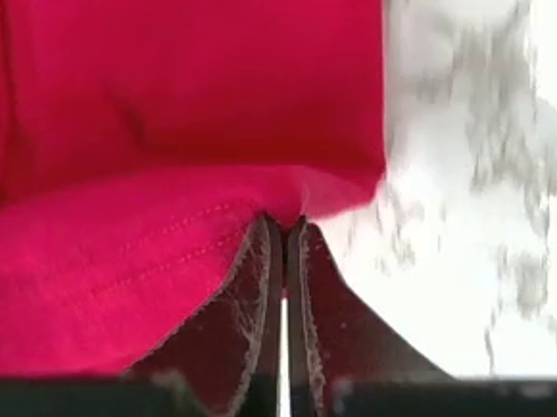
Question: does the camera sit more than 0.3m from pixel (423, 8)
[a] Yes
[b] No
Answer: [b] No

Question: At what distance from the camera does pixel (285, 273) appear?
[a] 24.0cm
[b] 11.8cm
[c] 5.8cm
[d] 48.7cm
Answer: [b] 11.8cm

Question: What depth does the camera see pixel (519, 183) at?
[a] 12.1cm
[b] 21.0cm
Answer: [b] 21.0cm

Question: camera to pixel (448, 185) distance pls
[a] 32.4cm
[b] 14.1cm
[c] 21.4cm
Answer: [c] 21.4cm

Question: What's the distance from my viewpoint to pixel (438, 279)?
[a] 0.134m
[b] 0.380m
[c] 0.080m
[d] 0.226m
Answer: [d] 0.226m

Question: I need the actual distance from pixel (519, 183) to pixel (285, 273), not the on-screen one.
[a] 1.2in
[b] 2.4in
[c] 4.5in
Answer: [c] 4.5in

